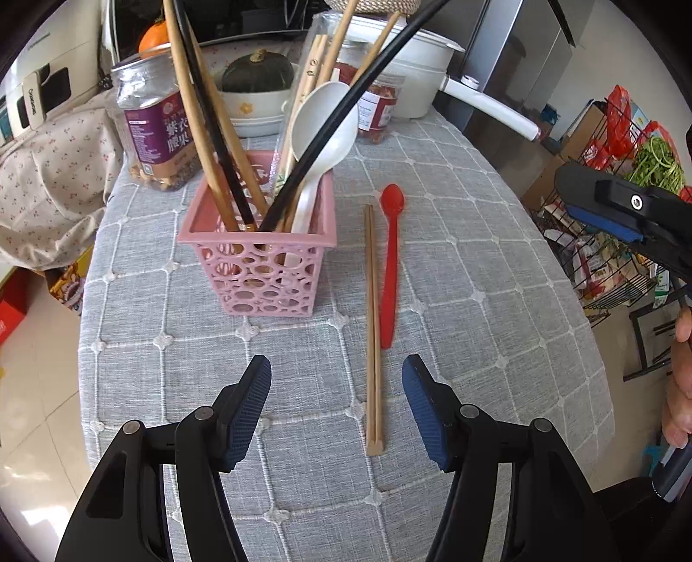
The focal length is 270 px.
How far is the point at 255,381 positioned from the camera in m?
0.096

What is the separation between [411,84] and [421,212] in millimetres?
245

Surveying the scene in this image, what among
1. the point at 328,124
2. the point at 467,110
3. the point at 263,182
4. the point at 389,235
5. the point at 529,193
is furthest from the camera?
the point at 529,193

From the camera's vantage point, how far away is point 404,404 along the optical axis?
18.8 centimetres

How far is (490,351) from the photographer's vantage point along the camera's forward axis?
0.219 metres

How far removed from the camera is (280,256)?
0.461 ft

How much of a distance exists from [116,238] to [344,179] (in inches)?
10.79

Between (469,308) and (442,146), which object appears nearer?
(469,308)

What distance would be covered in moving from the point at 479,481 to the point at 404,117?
50.3 cm

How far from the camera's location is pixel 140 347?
6.74 inches

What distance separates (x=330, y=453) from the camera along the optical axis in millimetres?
163

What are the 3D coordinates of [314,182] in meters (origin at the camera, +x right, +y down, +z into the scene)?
(-0.014, -0.064, 0.145)

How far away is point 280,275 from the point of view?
15.3 centimetres

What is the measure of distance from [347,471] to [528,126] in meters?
0.605

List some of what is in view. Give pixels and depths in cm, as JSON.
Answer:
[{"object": "red spoon", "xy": [390, 263], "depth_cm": 24.3}, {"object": "white spoon", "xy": [340, 147], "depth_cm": 13.5}, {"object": "pink perforated caddy", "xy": [259, 276], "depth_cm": 15.4}, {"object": "bench", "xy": [475, 268], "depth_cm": 26.5}]

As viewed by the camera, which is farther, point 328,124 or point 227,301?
point 227,301

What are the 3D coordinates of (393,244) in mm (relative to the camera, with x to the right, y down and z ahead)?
(54, -46, 253)

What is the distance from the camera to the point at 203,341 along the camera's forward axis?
18.6 cm
